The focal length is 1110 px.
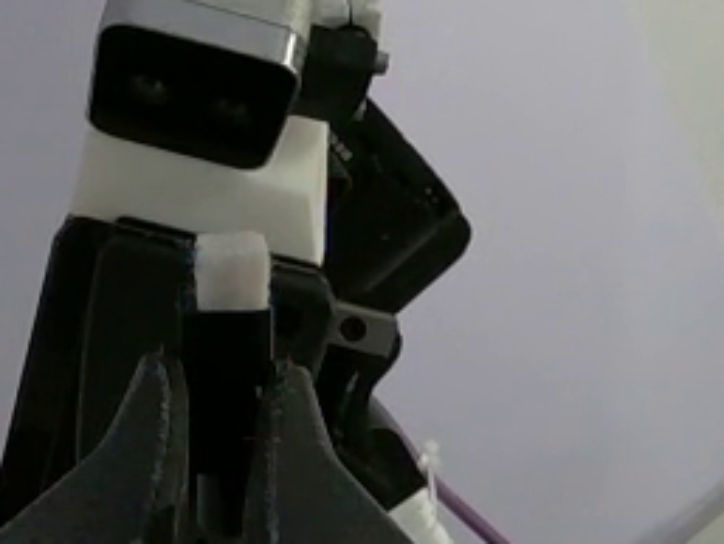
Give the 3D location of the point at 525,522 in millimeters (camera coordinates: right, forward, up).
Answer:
(143, 992, -222)

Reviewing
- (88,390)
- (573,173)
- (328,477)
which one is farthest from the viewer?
(573,173)

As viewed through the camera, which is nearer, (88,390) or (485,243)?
(88,390)

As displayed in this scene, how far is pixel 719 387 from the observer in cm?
104.9

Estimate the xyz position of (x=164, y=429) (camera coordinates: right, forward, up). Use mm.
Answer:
(-20, 112, -16)

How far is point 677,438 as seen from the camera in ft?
3.410

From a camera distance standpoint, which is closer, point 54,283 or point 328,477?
point 328,477

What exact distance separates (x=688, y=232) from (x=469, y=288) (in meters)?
0.220

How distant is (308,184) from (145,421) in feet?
0.546

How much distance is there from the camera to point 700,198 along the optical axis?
3.324ft

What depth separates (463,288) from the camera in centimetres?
94.4

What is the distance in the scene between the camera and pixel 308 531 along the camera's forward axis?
0.087 metres

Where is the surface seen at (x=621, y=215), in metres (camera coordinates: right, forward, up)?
(0.226, 0.985, 0.050)

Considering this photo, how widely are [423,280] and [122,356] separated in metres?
0.147

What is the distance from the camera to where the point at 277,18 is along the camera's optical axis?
232mm

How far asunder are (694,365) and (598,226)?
16.9 cm

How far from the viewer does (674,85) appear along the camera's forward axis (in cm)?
103.1

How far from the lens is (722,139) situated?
105.7cm

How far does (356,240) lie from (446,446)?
64.8 centimetres

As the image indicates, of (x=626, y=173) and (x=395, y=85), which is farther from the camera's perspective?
(x=626, y=173)

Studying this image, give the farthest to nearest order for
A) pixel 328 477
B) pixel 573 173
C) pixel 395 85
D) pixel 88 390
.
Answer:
1. pixel 573 173
2. pixel 395 85
3. pixel 88 390
4. pixel 328 477

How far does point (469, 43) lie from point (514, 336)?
0.252 metres

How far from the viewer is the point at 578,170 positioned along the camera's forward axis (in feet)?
3.165
